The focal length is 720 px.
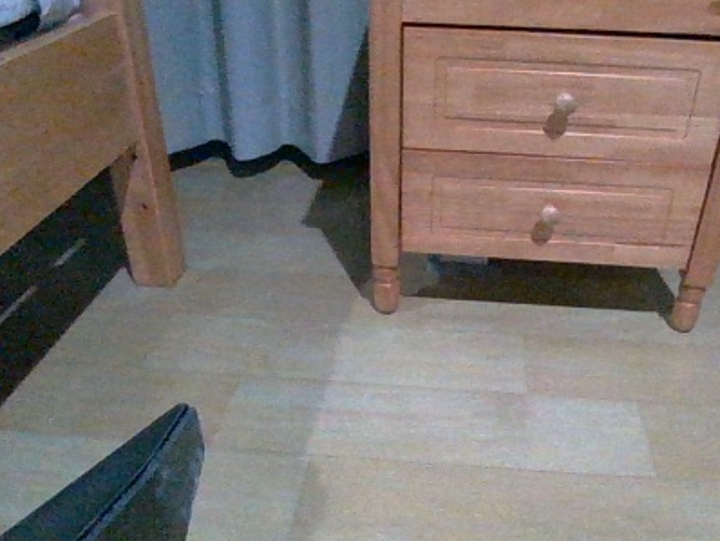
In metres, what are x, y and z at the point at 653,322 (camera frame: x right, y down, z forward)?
(0.417, 0.074, 0.991)

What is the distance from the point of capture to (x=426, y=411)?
84.1 centimetres

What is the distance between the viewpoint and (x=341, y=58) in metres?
1.13

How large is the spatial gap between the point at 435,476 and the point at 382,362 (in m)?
0.21

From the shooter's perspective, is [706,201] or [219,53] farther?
[219,53]

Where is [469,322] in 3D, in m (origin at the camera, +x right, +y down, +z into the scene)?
(0.155, 0.074, 1.008)

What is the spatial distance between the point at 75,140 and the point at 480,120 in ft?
1.42

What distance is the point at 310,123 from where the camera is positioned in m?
1.21

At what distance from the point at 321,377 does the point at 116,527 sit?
0.83 m

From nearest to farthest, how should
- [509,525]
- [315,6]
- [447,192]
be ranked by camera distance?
[509,525], [447,192], [315,6]

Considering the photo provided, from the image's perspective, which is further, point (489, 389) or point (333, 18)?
point (333, 18)

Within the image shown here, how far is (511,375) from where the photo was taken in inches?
35.39

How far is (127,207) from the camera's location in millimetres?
981

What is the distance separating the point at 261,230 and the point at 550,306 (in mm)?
513

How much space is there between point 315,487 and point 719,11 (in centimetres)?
64.5

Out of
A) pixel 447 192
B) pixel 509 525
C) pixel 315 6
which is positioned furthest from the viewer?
pixel 315 6

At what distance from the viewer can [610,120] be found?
79.4 cm

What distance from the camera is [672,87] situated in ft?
2.52

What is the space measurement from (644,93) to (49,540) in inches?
32.01

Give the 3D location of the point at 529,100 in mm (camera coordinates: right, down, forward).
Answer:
(190, -190, 799)

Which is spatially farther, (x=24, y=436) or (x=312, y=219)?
(x=312, y=219)

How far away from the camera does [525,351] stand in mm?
944

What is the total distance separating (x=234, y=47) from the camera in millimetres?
1162
